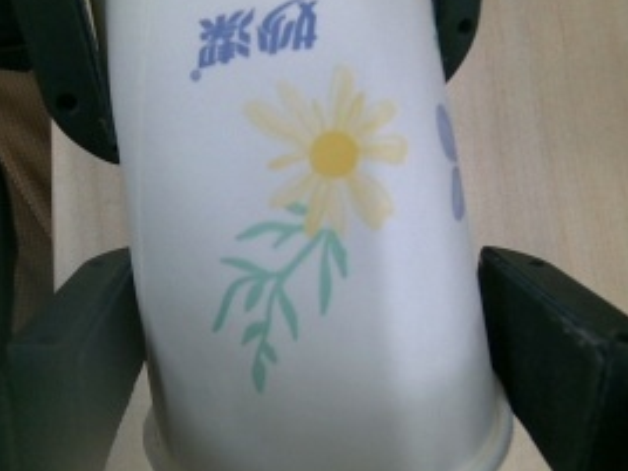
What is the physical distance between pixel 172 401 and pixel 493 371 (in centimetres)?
5.0

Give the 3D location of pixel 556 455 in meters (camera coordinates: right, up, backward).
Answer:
(0.032, -0.029, -0.069)

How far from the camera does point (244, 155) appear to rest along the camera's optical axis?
5.5 cm

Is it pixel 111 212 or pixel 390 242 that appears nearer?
pixel 390 242

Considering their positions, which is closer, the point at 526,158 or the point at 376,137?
the point at 376,137

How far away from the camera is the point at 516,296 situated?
78 millimetres

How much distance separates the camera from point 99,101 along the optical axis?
7.2 cm

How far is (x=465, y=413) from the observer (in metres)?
0.064

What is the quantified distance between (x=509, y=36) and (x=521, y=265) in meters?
0.111

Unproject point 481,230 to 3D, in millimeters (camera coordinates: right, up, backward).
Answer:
(49, 1, -155)

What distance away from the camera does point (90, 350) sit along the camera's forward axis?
5.9 centimetres

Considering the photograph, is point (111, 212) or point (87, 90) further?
point (111, 212)

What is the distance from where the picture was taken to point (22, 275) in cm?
21.9

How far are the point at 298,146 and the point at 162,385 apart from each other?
0.114ft

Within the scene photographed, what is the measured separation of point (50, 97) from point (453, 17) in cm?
6.6

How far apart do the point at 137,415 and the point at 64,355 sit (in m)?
0.098

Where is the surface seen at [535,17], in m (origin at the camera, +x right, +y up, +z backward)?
(0.069, 0.068, -0.168)

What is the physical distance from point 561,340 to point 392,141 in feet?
0.111

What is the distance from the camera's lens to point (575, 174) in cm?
15.8

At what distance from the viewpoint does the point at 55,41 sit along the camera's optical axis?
66 millimetres

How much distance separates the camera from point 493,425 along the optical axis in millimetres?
70
